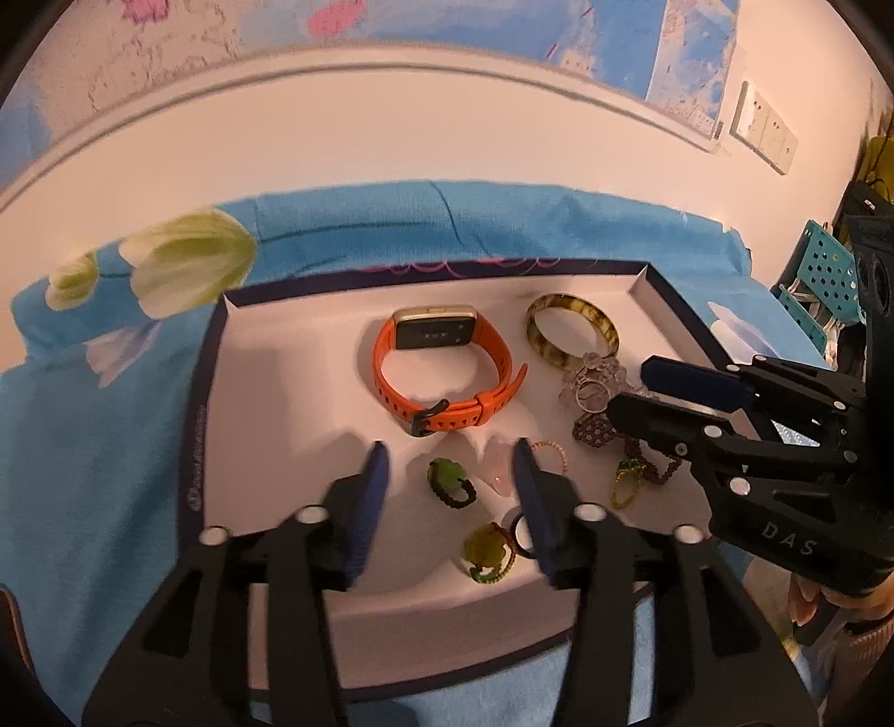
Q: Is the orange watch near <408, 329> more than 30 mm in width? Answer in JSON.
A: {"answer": true}
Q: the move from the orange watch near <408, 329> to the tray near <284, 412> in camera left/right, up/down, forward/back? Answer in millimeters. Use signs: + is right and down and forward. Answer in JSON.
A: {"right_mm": -57, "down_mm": 40, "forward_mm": -22}
